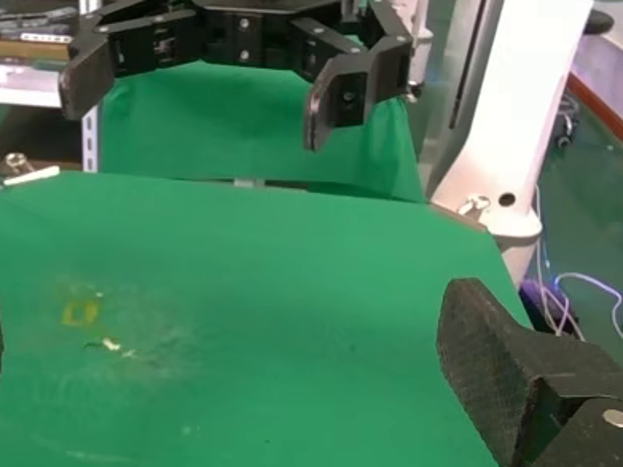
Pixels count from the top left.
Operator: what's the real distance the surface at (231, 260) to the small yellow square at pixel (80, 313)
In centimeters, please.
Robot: 17.7cm
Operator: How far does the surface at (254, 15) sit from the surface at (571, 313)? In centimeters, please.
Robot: 217.7cm
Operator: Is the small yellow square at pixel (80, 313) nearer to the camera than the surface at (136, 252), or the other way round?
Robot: the small yellow square at pixel (80, 313)
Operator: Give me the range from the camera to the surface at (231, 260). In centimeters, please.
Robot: 72.6cm
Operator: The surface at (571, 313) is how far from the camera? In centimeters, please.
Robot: 231.2cm
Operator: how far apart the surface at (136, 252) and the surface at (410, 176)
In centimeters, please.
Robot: 69.7cm
